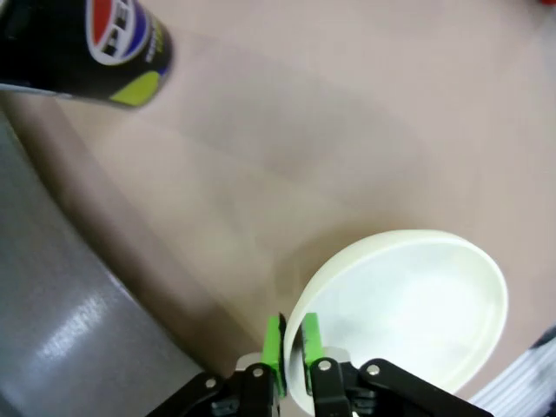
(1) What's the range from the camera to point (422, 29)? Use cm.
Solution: Roughly 14.4 centimetres from the viewpoint.
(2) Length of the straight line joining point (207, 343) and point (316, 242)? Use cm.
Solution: Best guess: 8.7 centimetres.
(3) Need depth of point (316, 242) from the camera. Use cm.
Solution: Point (316, 242) sits about 16.7 centimetres away.
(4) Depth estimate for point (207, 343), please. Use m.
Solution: Point (207, 343) sits about 0.173 metres away.
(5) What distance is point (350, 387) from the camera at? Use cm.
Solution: Somewhere near 8.8 centimetres.
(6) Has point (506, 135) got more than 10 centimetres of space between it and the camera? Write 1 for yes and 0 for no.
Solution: 1
